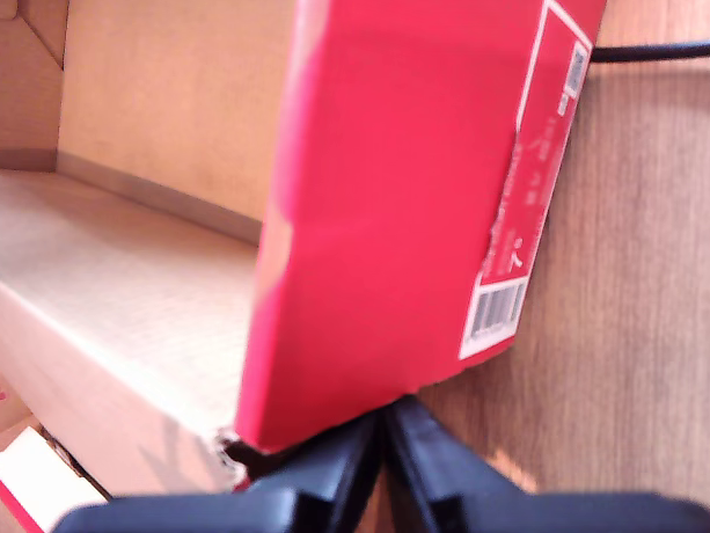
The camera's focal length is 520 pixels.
Distance of the shoebox at <389, 199> from the lens?
A. 162mm
B. 288mm
C. 91mm
D. 513mm
C.
Pixel <681, 52> and the shoebox at <389, 199>: distance?
A. 101mm
B. 44mm
C. 29mm
D. 67mm
A.
Find the real distance, not the image one, between pixel <475, 94> and pixel <263, 296>.
A. 132mm
B. 57mm
C. 37mm
D. 86mm
B.
